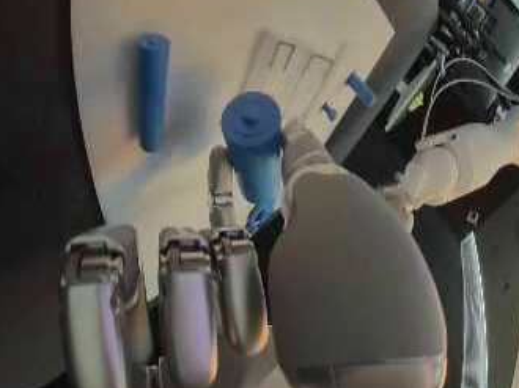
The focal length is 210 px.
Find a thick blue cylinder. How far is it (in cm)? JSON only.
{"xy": [153, 49], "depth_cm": 7.1}
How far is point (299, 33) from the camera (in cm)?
14.4
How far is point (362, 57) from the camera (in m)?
0.25
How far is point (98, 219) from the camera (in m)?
0.12
